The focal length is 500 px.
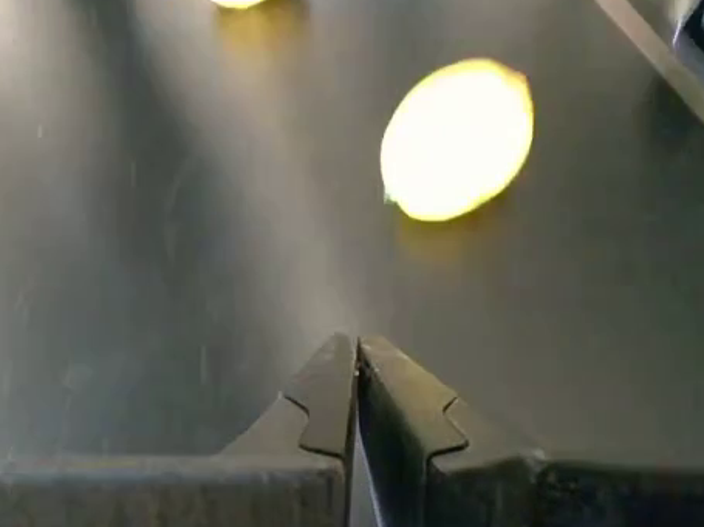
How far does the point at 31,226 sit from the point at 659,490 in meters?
0.279

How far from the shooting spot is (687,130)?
239 millimetres

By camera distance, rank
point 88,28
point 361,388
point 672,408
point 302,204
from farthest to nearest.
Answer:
1. point 88,28
2. point 302,204
3. point 672,408
4. point 361,388

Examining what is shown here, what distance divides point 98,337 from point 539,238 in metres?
0.194

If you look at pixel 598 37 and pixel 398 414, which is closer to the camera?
pixel 398 414

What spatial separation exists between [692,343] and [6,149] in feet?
1.129

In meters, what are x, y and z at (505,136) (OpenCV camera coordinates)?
(0.058, -0.049, 0.198)

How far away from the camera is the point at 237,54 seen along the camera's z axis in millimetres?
291

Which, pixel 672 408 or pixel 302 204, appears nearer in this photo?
pixel 672 408

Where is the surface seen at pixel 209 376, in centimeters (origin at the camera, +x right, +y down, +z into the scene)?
(-5.8, 4.6, 19.8)

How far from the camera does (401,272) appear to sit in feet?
0.704

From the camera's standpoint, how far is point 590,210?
22.2cm

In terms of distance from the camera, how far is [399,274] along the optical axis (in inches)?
8.44

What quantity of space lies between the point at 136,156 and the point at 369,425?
0.225 metres

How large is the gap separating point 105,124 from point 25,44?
0.110 metres

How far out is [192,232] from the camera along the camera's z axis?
0.761 feet

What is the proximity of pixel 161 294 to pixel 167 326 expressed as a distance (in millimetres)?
17

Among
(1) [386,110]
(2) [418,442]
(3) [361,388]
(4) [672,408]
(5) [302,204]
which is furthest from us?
(1) [386,110]

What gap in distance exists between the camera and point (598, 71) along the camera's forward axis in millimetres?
261

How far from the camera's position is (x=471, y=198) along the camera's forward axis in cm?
21.0

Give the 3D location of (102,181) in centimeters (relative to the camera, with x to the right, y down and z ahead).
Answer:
(-13.0, -4.3, 25.2)

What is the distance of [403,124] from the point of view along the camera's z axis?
206 mm

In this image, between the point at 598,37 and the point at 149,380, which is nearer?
the point at 149,380
